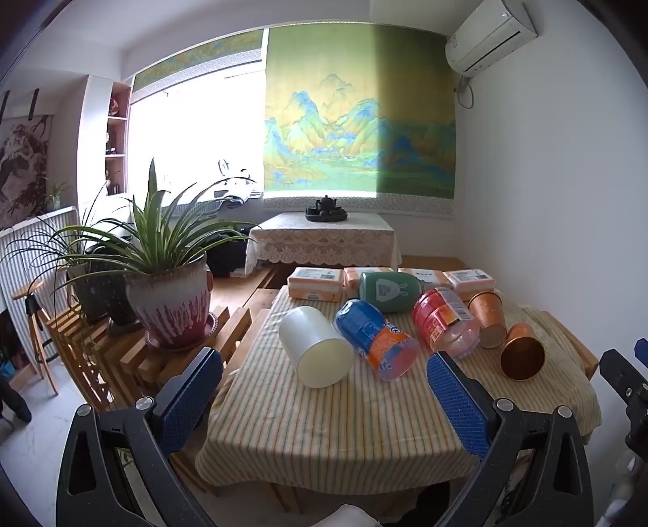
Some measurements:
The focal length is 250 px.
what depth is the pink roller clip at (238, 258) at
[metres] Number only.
Pink roller clip not found.
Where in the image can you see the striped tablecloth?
(344, 426)
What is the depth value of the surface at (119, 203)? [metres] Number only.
1.69
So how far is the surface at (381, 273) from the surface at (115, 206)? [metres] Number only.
2.45
